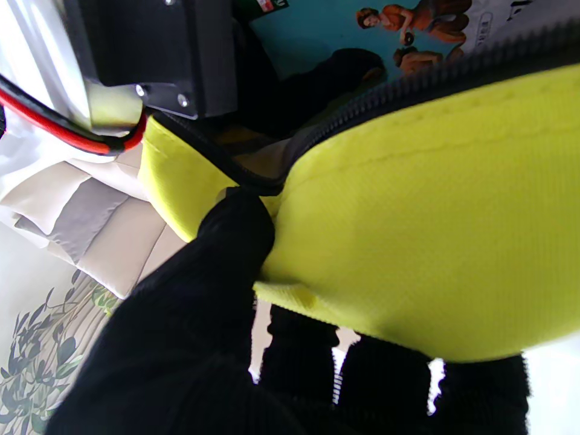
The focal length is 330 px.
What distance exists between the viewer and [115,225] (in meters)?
0.752

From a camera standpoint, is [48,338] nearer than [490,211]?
No

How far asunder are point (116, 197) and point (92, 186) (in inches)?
3.54

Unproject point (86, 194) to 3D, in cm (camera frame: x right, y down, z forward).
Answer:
(-49.6, -5.5, 82.3)

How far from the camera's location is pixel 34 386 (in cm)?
61.6

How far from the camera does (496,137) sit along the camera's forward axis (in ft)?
0.214

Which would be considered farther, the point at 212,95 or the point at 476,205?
the point at 212,95

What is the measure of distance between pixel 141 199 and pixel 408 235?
0.783 meters

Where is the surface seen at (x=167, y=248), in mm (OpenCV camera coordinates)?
(-249, 64, 681)

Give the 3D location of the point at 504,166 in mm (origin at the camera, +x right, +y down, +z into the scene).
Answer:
(43, -10, 65)

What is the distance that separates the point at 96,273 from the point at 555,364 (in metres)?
0.820

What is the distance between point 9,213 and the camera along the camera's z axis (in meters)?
0.852

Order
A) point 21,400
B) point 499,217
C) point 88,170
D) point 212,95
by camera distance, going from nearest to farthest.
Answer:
point 499,217, point 212,95, point 21,400, point 88,170

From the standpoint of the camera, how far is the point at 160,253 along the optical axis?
0.682 metres

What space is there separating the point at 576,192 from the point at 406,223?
0.032 meters

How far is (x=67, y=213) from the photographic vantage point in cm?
80.9

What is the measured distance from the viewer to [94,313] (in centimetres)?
66.1

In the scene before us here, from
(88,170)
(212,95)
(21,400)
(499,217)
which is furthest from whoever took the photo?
(88,170)

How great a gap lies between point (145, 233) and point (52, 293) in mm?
233

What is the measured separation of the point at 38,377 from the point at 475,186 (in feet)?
2.669

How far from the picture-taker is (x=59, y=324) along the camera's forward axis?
26.31 inches

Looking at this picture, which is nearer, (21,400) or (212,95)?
(212,95)

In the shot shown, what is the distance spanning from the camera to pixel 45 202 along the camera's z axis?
0.845 m
